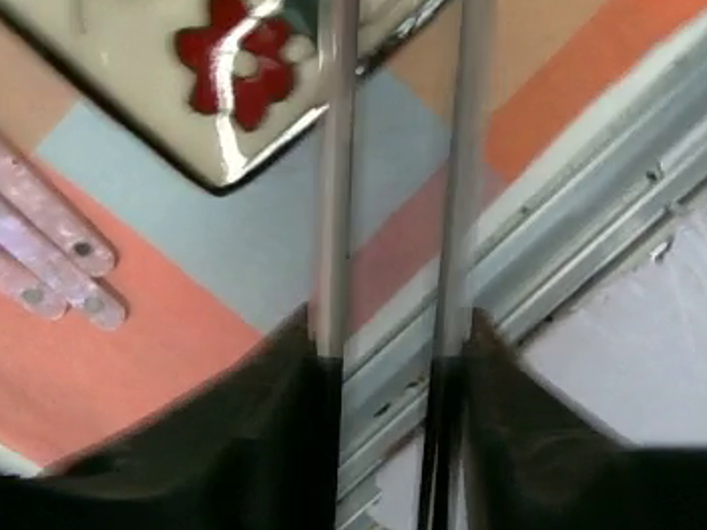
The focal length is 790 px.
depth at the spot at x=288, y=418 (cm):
10
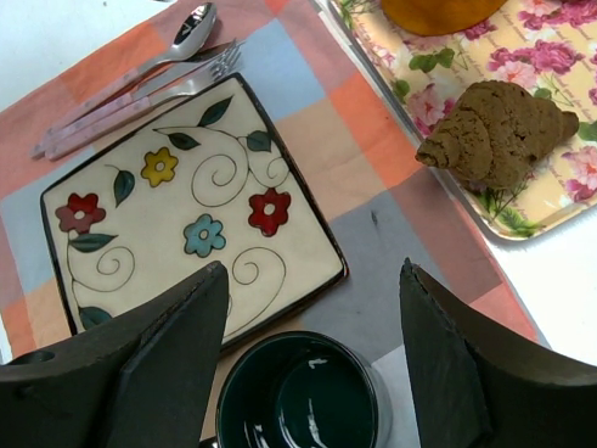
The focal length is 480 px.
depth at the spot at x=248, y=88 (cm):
41
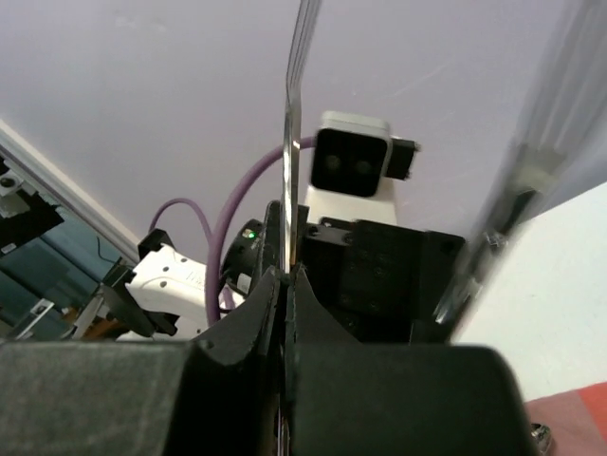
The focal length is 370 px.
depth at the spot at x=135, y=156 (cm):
79
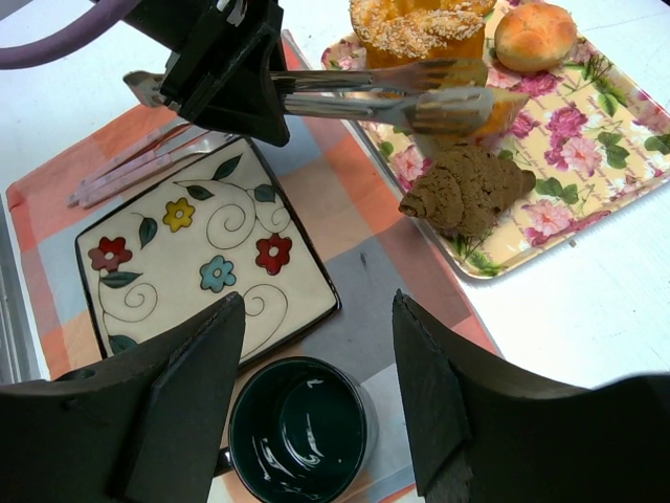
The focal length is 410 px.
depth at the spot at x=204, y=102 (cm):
26
